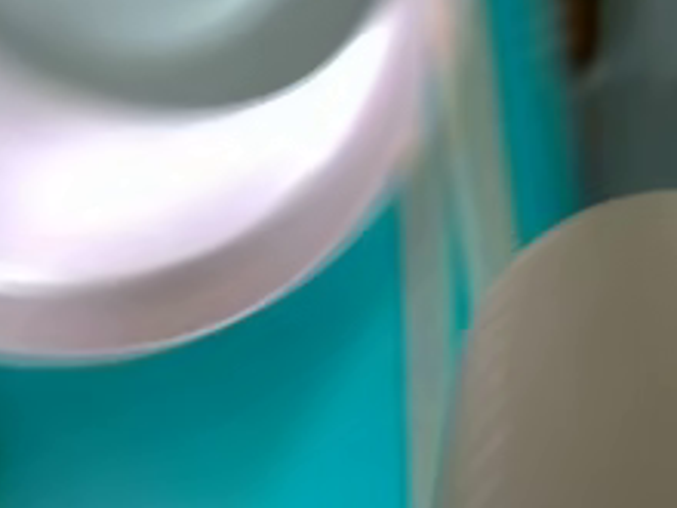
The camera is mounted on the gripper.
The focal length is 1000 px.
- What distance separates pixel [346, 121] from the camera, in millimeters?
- It's 282 millimeters away.
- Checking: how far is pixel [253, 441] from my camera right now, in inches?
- The camera is 11.7 inches from pixel [253, 441].
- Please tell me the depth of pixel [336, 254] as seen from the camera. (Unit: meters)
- I'd estimate 0.293 meters.
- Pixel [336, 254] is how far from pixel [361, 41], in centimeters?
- Approximately 6.1 centimeters.
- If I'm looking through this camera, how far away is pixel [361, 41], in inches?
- Depth: 11.0 inches.
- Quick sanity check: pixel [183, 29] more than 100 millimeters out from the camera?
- Yes.
